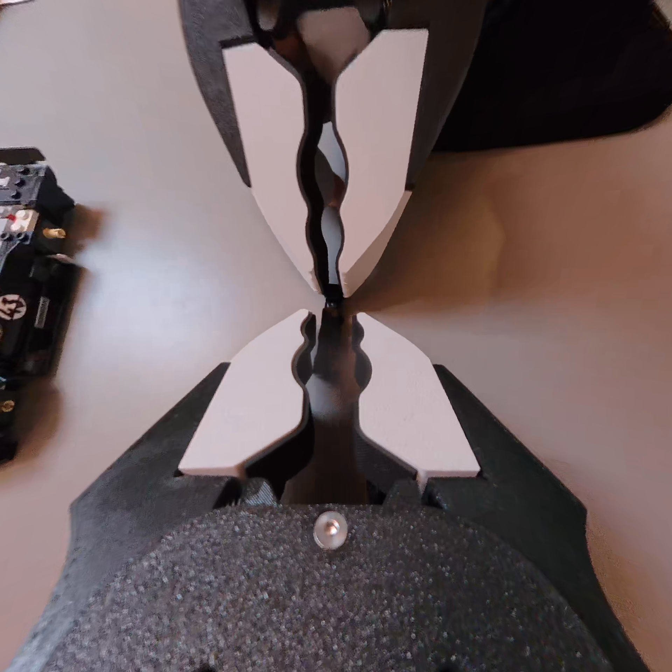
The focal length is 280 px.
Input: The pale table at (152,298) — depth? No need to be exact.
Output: Approximately 0.16 m
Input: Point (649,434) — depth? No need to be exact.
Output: Approximately 0.13 m
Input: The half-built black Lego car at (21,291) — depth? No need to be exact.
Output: Approximately 0.15 m
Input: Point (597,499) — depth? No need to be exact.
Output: Approximately 0.12 m
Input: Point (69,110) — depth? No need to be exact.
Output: Approximately 0.20 m
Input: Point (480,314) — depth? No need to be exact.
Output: Approximately 0.15 m
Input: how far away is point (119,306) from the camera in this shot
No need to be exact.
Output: Approximately 0.16 m
